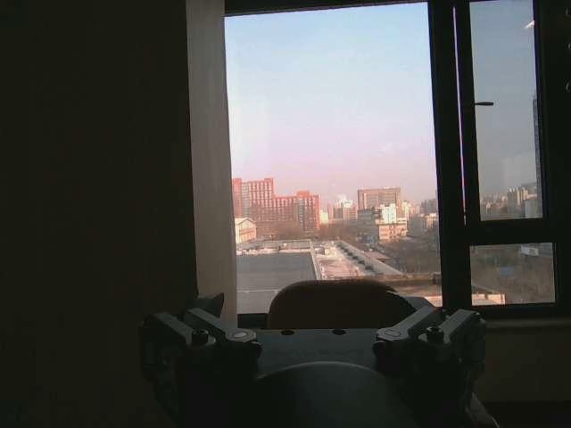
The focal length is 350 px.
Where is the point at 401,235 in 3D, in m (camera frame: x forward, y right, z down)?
(1.395, 0.453, 0.067)

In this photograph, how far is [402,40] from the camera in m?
1.35

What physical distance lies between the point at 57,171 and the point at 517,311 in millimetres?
1570

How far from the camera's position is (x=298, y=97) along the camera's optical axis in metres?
1.36

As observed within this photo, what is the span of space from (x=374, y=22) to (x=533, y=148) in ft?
2.58

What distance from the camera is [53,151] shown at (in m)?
0.72

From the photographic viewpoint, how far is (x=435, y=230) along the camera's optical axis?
4.544 ft

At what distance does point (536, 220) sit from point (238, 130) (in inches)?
48.09

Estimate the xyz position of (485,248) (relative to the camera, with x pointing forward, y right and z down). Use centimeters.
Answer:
(137.1, 77.9, 11.6)

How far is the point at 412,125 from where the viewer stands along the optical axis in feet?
4.51

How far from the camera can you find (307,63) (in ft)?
4.44

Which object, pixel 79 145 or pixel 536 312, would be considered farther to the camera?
pixel 536 312

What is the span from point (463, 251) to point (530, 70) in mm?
736

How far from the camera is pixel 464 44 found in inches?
52.69

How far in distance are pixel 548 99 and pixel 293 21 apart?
3.358 feet

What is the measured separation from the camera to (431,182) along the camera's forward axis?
1.38 metres

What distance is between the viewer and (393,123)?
137.4 cm

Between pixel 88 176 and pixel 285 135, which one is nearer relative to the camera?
pixel 88 176

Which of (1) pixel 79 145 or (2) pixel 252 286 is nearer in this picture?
(1) pixel 79 145

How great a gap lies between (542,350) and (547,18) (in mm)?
1251

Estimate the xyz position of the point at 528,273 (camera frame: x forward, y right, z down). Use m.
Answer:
(1.373, 0.951, 0.214)
